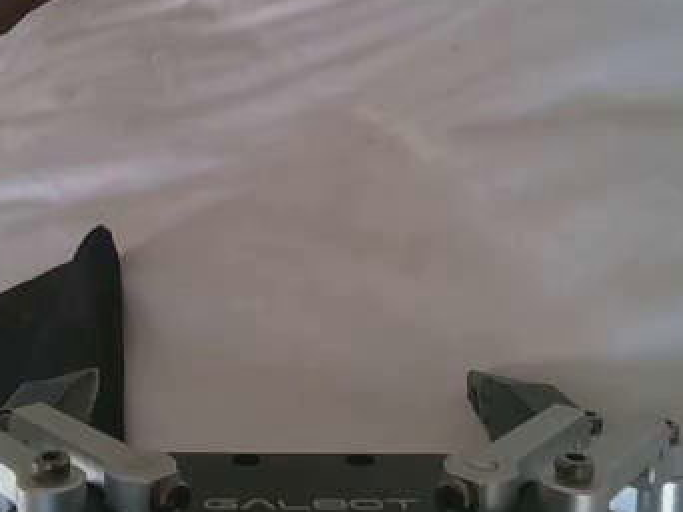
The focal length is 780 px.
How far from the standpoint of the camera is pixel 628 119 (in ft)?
0.849

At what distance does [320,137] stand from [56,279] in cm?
14.6

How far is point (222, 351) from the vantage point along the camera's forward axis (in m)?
0.278

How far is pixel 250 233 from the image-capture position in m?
0.332

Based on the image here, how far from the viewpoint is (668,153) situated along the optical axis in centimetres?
23.8

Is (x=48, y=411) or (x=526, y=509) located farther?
(x=48, y=411)

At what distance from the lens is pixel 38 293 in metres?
0.367

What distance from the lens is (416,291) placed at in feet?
0.831

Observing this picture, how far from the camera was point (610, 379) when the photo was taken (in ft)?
0.644

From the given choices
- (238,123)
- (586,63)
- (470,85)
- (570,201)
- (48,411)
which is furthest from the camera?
(238,123)

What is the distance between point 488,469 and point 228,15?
566mm

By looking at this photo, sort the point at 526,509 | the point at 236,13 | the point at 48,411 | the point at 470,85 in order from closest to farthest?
the point at 526,509
the point at 48,411
the point at 470,85
the point at 236,13

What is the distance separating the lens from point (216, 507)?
0.120 metres

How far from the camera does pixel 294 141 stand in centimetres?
38.5

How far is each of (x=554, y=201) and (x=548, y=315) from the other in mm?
46

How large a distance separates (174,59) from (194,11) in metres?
0.134

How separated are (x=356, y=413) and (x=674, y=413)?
8.3 cm

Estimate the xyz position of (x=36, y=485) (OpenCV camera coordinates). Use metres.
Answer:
(-0.046, 0.034, 0.115)

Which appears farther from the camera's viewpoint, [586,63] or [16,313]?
[16,313]

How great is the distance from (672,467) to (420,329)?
3.79 inches

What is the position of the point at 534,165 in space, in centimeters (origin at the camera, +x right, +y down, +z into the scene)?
(6.3, -3.1, 26.7)

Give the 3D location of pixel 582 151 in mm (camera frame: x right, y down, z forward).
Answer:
(76, -34, 259)

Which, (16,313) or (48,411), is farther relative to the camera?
(16,313)
